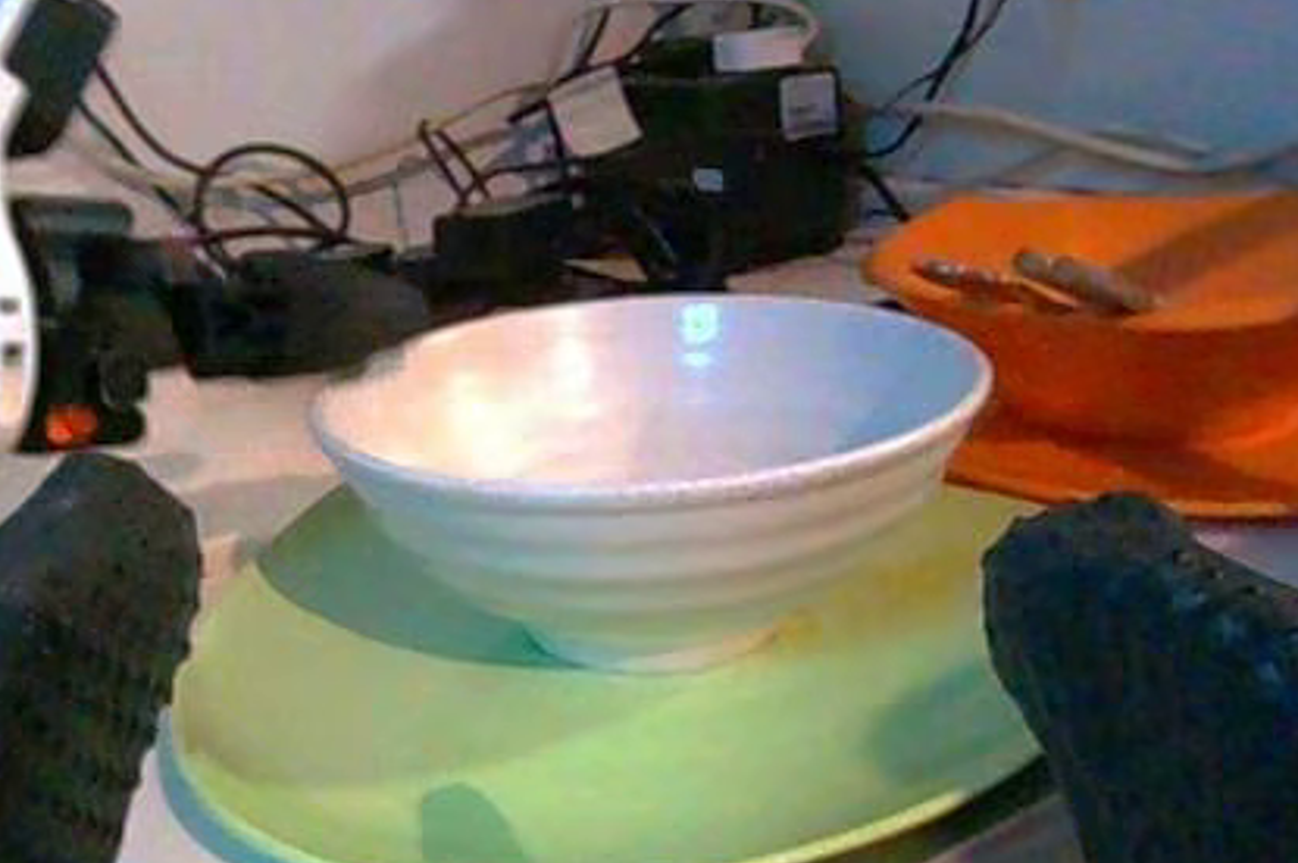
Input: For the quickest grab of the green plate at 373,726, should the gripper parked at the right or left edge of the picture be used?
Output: left
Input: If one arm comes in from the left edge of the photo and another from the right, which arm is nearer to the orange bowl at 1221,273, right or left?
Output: right
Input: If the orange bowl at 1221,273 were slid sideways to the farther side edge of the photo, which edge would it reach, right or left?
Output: left
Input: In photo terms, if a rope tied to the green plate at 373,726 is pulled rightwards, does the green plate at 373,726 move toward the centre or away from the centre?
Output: toward the centre
